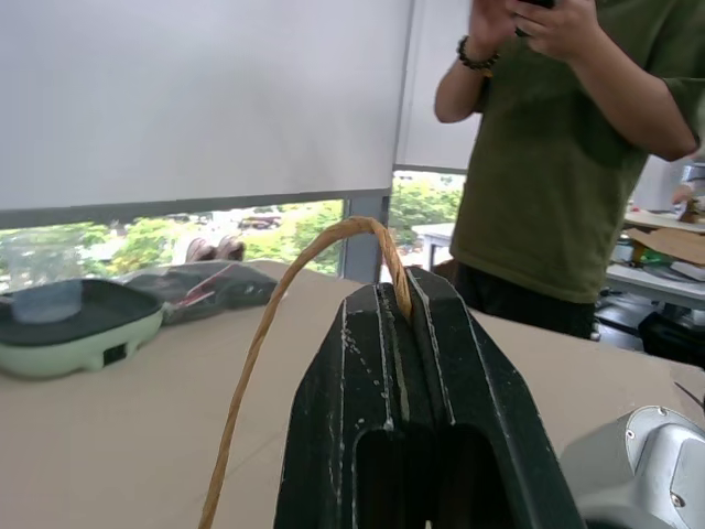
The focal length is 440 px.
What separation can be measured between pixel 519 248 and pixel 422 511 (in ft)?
2.962

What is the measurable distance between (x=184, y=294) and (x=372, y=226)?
524mm

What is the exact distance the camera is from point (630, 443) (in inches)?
6.83

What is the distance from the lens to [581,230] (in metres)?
0.861

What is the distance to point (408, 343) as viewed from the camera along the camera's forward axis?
0.071m

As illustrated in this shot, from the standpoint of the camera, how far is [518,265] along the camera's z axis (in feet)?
2.954

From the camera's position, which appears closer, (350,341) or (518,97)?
(350,341)

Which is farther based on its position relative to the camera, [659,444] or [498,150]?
[498,150]

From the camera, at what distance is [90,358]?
0.442 meters

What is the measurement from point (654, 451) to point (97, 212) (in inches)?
32.08

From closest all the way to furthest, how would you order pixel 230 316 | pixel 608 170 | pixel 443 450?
pixel 443 450
pixel 230 316
pixel 608 170

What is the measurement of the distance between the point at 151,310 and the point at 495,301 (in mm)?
701

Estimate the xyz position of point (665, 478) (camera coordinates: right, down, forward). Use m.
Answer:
(0.114, 0.079, 0.156)

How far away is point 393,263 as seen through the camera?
88 millimetres

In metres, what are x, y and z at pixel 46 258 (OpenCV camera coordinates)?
(-0.343, -0.006, 0.482)

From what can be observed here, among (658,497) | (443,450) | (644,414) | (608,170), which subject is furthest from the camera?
(608,170)

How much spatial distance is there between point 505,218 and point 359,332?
900mm

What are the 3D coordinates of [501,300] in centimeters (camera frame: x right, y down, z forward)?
(32.1, 7.9, 93.4)

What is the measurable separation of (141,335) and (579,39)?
0.705 meters

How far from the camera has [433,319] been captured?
0.233 ft

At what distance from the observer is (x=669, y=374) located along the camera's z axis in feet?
1.856

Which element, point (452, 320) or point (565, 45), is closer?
point (452, 320)

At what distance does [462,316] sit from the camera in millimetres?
72
